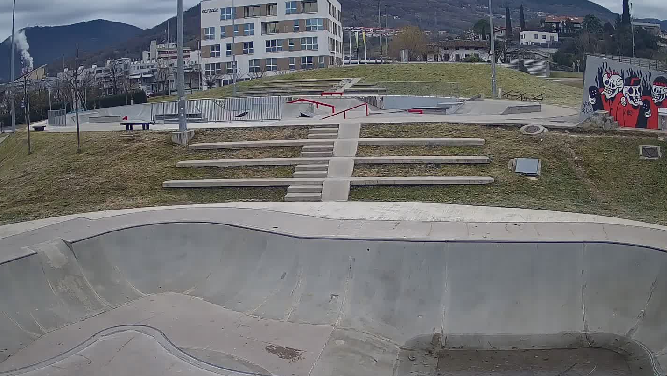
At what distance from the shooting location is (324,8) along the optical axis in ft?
209

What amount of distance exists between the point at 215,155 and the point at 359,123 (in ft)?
20.9

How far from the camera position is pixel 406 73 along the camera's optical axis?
2027 inches

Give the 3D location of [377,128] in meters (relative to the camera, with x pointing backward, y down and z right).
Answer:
(-26.03, -2.54, 1.89)

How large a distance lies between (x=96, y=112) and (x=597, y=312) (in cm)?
3607

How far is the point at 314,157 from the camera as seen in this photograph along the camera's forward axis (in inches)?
930

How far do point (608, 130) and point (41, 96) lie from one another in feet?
163

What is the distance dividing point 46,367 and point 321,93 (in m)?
35.6

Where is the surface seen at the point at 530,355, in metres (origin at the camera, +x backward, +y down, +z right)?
(-12.49, 3.46, 4.07)

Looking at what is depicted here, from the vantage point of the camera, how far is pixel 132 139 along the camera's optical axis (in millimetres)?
27365

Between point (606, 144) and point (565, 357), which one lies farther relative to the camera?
point (606, 144)

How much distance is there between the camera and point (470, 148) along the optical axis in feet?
77.1

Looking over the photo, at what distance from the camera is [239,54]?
216 feet

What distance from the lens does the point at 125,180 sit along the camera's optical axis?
76.1 ft

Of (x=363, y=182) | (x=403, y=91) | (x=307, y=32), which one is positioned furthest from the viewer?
(x=307, y=32)

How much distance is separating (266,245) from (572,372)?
788cm

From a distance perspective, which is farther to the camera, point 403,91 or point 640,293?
point 403,91

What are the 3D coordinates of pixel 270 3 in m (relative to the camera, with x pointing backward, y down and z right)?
(-64.60, -19.41, -6.67)

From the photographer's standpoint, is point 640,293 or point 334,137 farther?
point 334,137

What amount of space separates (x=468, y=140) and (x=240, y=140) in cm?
955

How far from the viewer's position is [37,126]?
124ft

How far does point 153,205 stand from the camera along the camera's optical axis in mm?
20852

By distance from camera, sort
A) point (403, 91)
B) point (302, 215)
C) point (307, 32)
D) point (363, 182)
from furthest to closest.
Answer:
point (307, 32) → point (403, 91) → point (363, 182) → point (302, 215)
